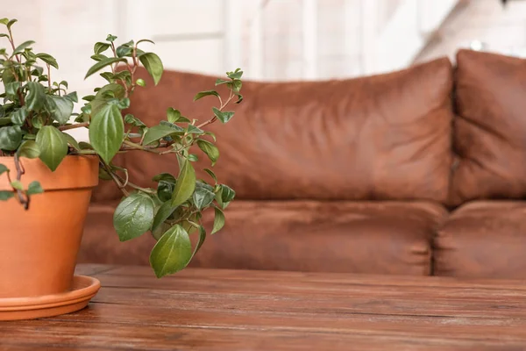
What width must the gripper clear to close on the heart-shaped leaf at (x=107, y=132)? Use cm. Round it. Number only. 4
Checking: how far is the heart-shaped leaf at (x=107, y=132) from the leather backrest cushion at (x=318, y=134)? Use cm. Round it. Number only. 136
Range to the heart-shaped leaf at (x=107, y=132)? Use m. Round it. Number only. 1.11
